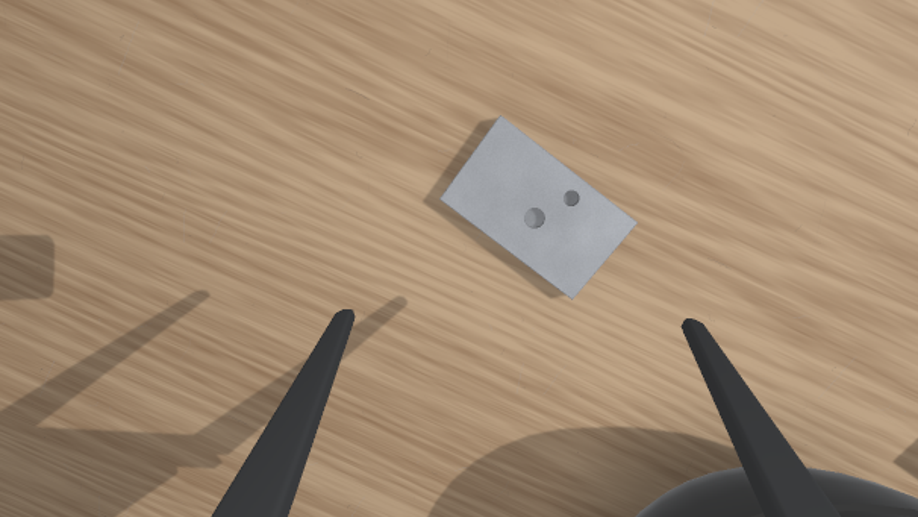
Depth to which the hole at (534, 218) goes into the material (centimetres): 0.4
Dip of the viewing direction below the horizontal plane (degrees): 76
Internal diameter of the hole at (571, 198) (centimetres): 0.7
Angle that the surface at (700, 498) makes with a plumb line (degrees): 22
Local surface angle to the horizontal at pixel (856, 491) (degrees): 77
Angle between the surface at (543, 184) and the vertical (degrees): 90
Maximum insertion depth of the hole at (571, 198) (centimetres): 0.5
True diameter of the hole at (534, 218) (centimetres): 1.0
